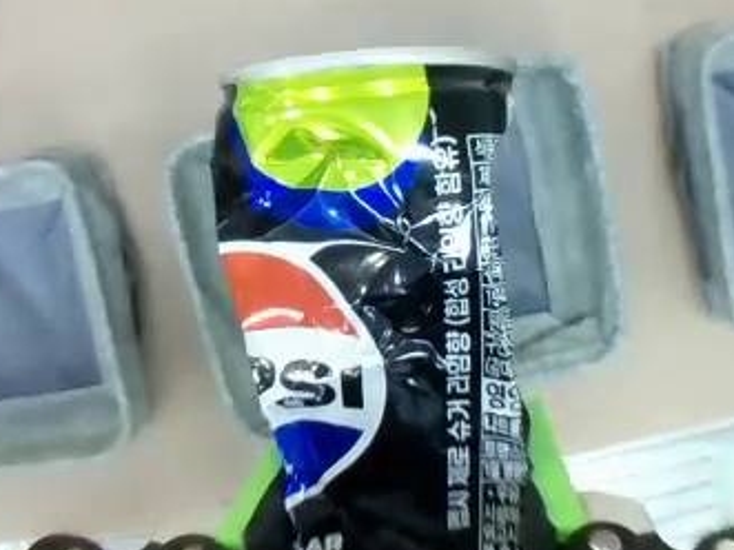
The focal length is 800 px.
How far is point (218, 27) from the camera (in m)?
0.579
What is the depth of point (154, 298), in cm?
61.4
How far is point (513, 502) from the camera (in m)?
0.123
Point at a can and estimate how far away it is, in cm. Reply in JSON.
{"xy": [353, 160], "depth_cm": 11.5}
